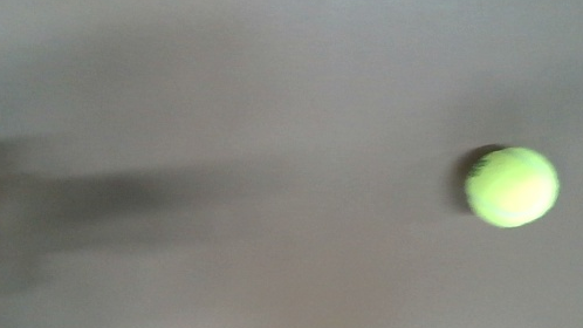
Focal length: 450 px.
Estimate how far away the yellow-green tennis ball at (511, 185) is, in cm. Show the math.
Physical size ≈ 6.3 cm
Endpoints: (502, 150), (522, 223)
Size in pixels = √((522 - 502)² + (223 - 150)²) = 76 px
Depth = focal length · physical size / size in pixels = 450 · 6.3 / 76 = 37.3 cm
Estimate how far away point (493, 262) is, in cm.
45.5
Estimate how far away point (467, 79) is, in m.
0.38
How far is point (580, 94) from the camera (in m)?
0.39
